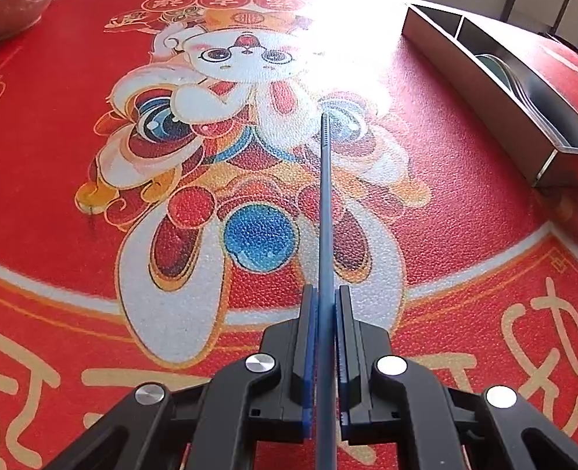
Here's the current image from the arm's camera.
If you measured from the camera, how much farther would the tray @ (472, 96) be than the thin blue chopstick @ (325, 194)? (in millimetres)
Answer:
89 mm.
The spot at (372, 165): how much farther than the spot at (226, 405)? (in millimetres)
Answer:
135 mm.
Please report the distance between the lens and the red table mat @ (36, 177). (in millimetres)
Answer:
174 mm.
The red table mat @ (36, 177) is how far from the tray @ (472, 96)? (in millimetres)
Answer:
333 mm.
Determine the additional camera distance of the spot at (166, 252) over the spot at (508, 393). (in millimetres)
Answer:
91 mm.
Is the separation between the spot at (404, 42) and the camera under 800 mm?
Answer:
Yes.
The spot at (239, 266) — depth? (in millimetres)
Answer:
155 mm.
